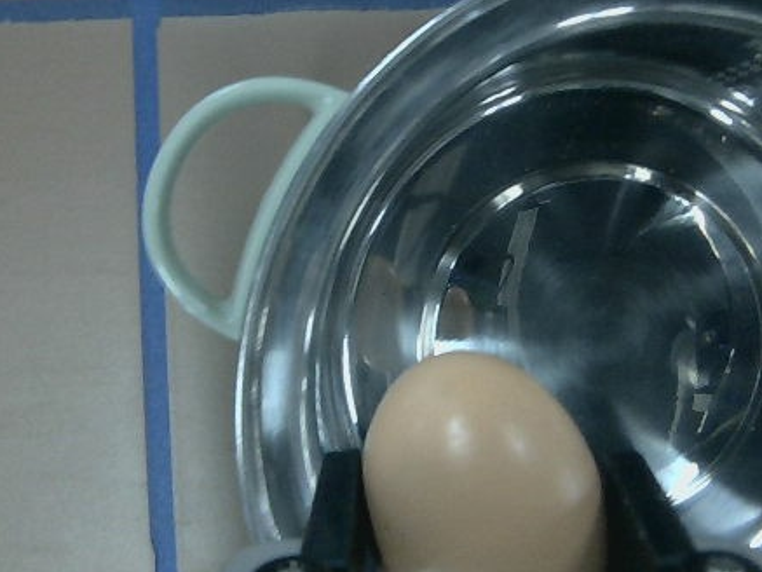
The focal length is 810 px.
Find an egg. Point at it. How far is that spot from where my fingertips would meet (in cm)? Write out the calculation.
Where the fingertips would meet: at (480, 502), depth ≈ 16.0 cm
Egg: at (480, 475), depth ≈ 13.1 cm
Forward = object depth - fingertip depth = 13.1 - 16.0 = -2.9 cm
Right of the fingertips ≈ -0.2 cm
Down from the fingertips ≈ -1.5 cm
Total distance = sqrt(forward^2 + right^2 + down^2) = sqrt((-2.9)^2 + (-0.2)^2 + (-1.5)^2) = 3.3 cm
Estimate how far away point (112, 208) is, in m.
0.333
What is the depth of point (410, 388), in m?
0.146
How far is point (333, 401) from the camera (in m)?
0.238
